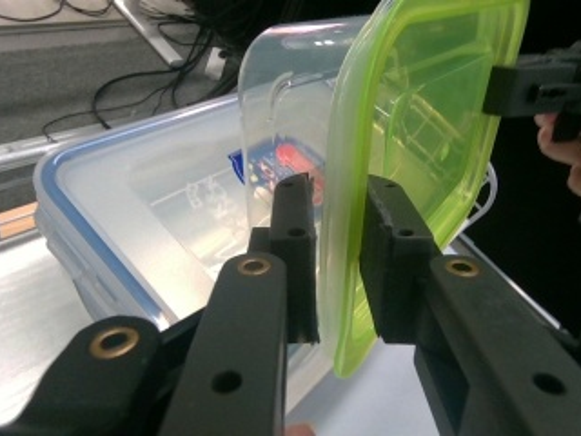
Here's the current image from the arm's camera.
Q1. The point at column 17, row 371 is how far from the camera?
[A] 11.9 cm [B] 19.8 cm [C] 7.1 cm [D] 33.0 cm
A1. [D]

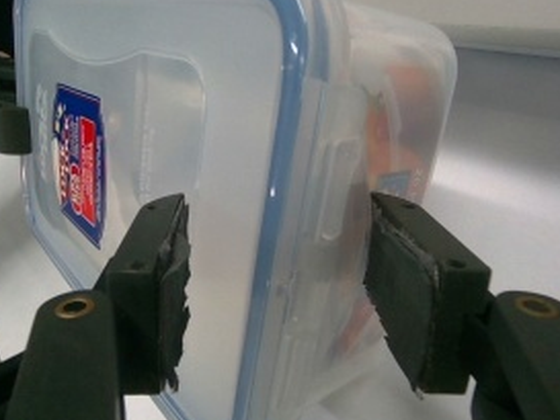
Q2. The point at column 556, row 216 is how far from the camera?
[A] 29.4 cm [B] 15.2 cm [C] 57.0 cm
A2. [B]

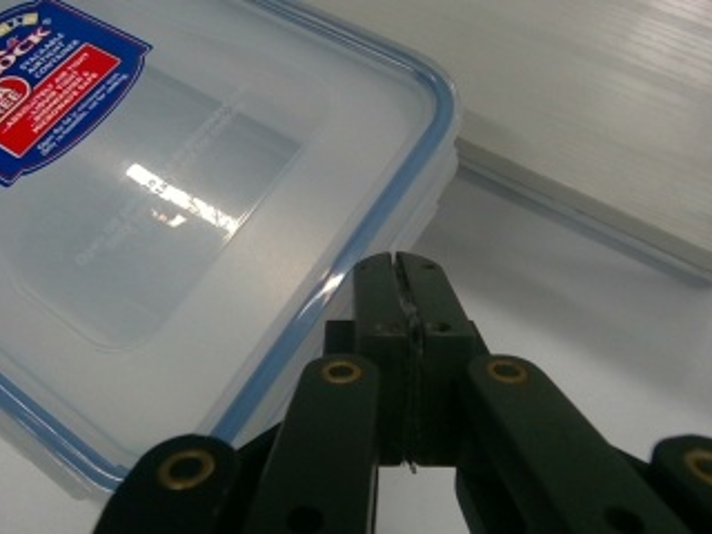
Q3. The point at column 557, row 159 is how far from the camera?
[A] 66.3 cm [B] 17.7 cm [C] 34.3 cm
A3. [B]

